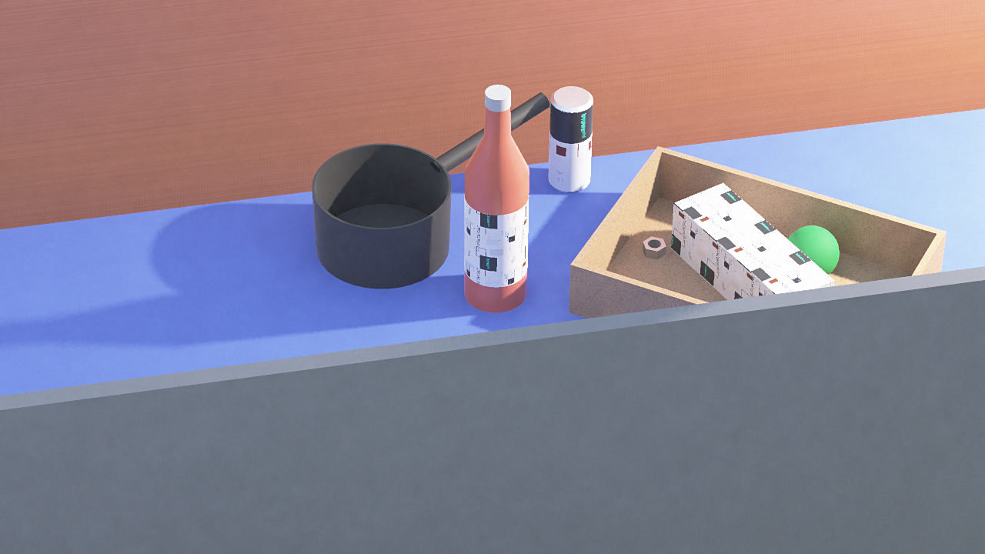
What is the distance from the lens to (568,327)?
3.006m

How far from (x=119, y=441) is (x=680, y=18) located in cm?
137.7

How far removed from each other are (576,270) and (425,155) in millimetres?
265

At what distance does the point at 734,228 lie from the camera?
379.8 cm

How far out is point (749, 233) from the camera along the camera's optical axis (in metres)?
3.791

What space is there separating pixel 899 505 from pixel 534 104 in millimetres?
886

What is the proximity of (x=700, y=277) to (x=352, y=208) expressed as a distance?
1.471 feet

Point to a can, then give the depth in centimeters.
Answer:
(570, 139), 391.1 centimeters

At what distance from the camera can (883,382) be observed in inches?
123.05

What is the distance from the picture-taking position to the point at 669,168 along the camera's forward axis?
3.925 meters

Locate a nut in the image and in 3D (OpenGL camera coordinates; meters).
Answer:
[654,248], at (0.199, 0.035, -3.861)

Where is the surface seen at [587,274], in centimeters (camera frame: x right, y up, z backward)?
(11.3, 0.3, -374.0)

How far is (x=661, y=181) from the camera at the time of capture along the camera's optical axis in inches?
155.25

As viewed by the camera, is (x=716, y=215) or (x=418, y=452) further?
(x=716, y=215)

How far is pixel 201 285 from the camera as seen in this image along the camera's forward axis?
12.546ft

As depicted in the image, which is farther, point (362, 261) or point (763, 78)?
point (763, 78)

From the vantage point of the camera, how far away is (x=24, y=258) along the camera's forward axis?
3861mm

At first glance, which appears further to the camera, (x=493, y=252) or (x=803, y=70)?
(x=803, y=70)

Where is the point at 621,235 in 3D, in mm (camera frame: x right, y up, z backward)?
(158, 51, -3864)
